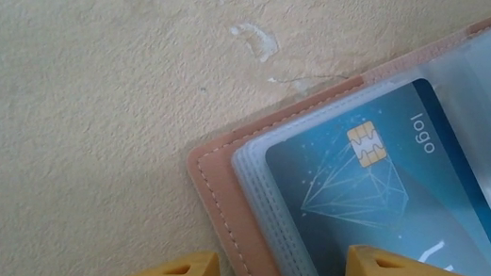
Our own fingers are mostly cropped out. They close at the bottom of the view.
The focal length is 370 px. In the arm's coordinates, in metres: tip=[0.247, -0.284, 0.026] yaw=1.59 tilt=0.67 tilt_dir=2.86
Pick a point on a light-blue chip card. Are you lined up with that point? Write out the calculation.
Light-blue chip card: at (376, 178)
Where the gripper would land if lowered vertically: (280, 263)
Offset right in the picture ≈ 0.025 m
Offset up in the picture ≈ 0.022 m
Picture right, in the arm's axes = (cos(yaw), sin(yaw)) = (cos(1.59), sin(1.59)) = (-0.019, 1.000)
Picture up, in the arm's axes = (-sin(yaw), cos(yaw)) = (-1.000, -0.019)
Move = offset right * picture right + offset up * picture up = 0.025 * (-0.019, 1.000) + 0.022 * (-1.000, -0.019) = (-0.022, 0.025) m
Target = tip + move = (0.247, -0.284) + (-0.022, 0.025) = (0.225, -0.259) m
Distance to move = sqrt((-0.022)^2 + 0.025^2) = 0.033 m
Lined up (within 0.02 m)? 0.033 >= 0.02, so no
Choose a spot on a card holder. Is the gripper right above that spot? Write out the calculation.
Card holder: at (226, 217)
Where the gripper would land if lowered vertically: (280, 263)
Offset right in the picture ≈ -0.014 m
Offset up in the picture ≈ 0.011 m
Picture right, in the arm's axes = (cos(yaw), sin(yaw)) = (cos(1.59), sin(1.59)) = (-0.019, 1.000)
Picture up, in the arm's axes = (-sin(yaw), cos(yaw)) = (-1.000, -0.019)
Move = offset right * picture right + offset up * picture up = -0.014 * (-0.019, 1.000) + 0.011 * (-1.000, -0.019) = (-0.011, -0.014) m
Target = tip + move = (0.247, -0.284) + (-0.011, -0.014) = (0.236, -0.298) m
Distance to move = sqrt((-0.011)^2 + (-0.014)^2) = 0.018 m
Lined up (within 0.02 m)? 0.018 < 0.02, so yes
